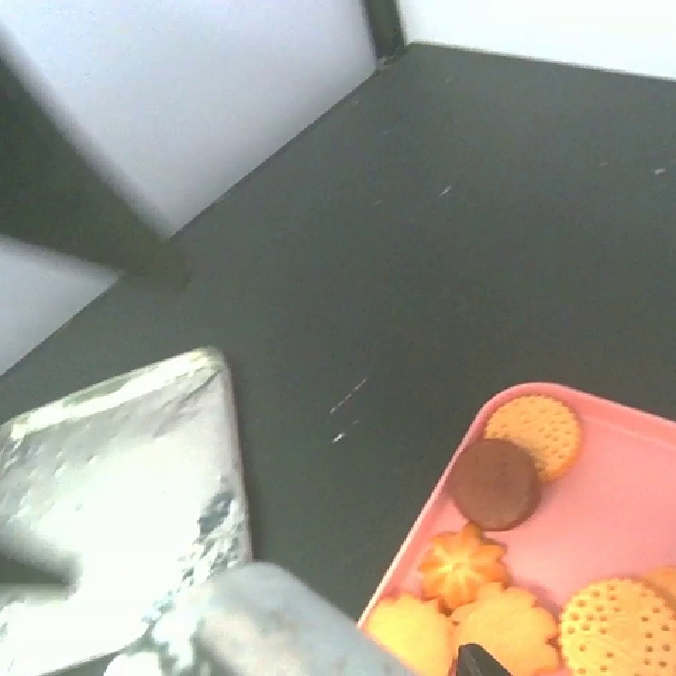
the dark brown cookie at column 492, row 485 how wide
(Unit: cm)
4.3 cm
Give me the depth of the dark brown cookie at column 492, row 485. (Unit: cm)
28.9 cm
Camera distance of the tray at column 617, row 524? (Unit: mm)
282 mm
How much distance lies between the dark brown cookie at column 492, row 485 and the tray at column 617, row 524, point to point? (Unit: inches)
2.4 in
